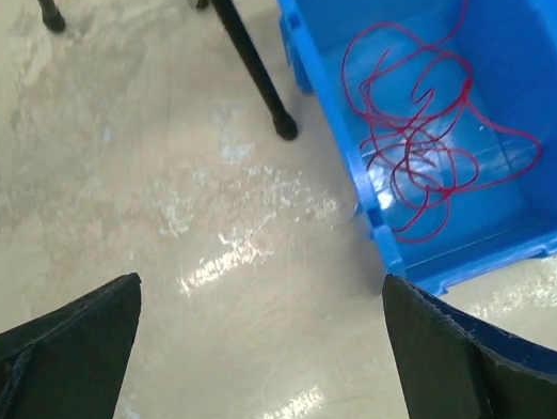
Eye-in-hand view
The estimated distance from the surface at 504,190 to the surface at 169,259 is 11.6 in.
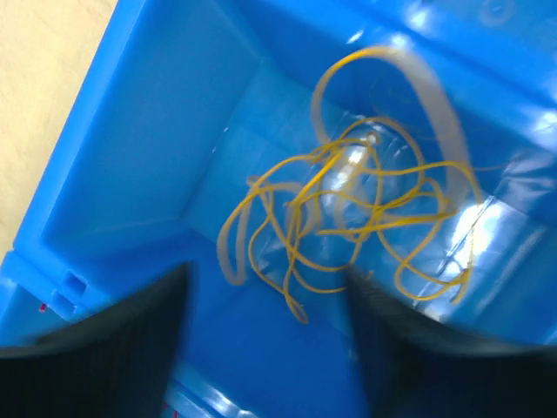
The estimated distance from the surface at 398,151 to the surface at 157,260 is 6.1 in.
